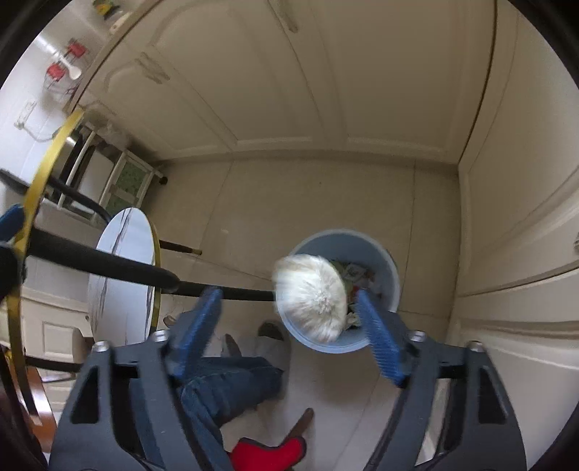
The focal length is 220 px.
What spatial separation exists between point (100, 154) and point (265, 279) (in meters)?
1.024

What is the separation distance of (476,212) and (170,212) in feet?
4.096

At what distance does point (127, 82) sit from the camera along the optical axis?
497mm

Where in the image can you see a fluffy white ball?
[310,297]

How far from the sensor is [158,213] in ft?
3.594

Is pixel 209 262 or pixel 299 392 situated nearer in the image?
pixel 299 392

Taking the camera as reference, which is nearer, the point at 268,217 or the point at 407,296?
the point at 407,296

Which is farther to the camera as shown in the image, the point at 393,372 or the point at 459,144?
the point at 459,144

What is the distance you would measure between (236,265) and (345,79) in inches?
27.57

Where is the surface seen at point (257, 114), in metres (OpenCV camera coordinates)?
(-0.086, -0.371, 0.618)

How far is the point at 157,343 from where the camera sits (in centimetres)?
7.5

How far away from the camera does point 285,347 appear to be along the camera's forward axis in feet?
2.112

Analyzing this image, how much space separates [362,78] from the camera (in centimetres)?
39.2

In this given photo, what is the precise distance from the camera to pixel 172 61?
0.420m

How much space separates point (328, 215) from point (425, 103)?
0.467 metres

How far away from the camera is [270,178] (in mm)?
860

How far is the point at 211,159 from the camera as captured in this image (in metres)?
0.993

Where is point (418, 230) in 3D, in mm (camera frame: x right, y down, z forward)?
(410, -11, 605)

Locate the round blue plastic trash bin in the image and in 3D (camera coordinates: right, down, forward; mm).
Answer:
(393, 275), at (198, 76, 373)
